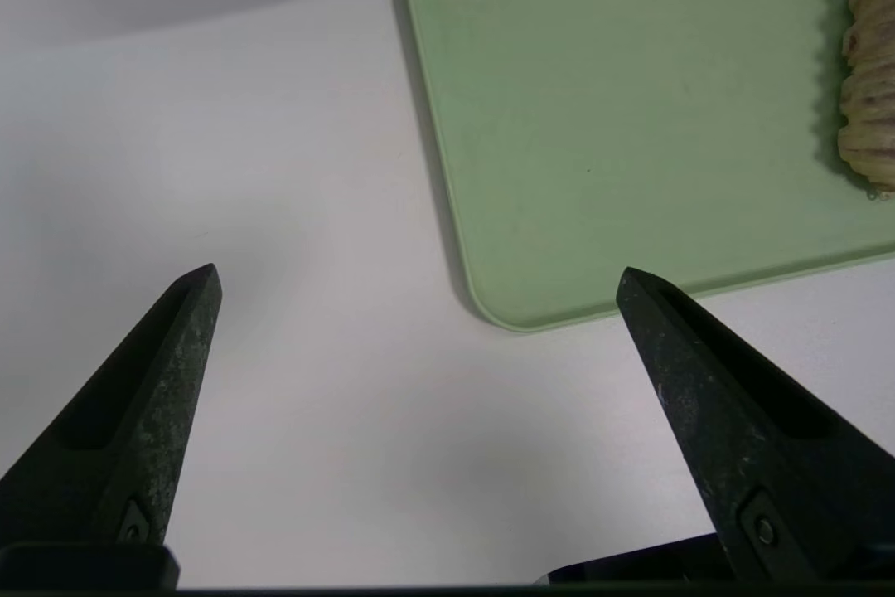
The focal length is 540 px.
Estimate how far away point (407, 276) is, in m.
0.318
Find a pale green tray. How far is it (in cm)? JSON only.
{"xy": [636, 117], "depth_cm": 32.2}
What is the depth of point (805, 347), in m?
0.321
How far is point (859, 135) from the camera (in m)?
0.304
